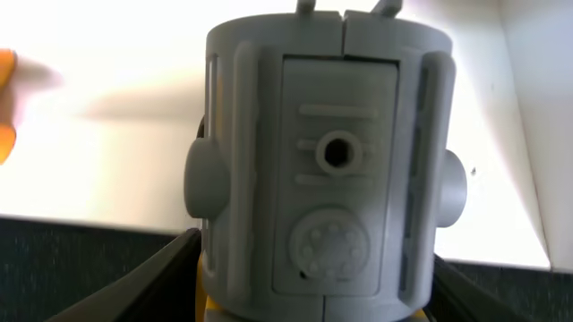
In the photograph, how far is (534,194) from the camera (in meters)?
0.141

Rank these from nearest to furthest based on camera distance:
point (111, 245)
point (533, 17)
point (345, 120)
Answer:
1. point (345, 120)
2. point (533, 17)
3. point (111, 245)

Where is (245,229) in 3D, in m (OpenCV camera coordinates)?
(-0.007, 0.014, 0.059)

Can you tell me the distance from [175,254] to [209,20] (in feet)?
0.483

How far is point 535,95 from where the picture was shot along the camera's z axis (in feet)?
0.502

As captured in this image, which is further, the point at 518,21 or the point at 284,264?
the point at 518,21

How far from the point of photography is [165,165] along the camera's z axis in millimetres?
145

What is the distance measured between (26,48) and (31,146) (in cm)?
6.5

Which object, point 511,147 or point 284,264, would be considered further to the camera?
point 511,147

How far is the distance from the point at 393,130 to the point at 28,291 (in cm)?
28.0

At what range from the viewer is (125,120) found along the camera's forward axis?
0.153 metres

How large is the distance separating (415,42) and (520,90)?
0.147m

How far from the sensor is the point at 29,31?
0.568 feet

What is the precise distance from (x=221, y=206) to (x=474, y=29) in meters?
0.191

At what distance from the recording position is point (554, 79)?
0.472 feet

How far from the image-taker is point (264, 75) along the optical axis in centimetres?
5.6

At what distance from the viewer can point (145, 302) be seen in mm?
60

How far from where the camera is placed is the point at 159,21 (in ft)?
0.571

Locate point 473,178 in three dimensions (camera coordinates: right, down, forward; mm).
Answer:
(96, 8, 143)

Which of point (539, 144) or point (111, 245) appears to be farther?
point (111, 245)

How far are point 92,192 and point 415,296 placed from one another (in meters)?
0.145

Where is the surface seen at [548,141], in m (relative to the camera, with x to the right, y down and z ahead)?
(0.134, -0.010, 0.143)

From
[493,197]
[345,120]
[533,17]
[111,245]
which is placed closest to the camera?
[345,120]
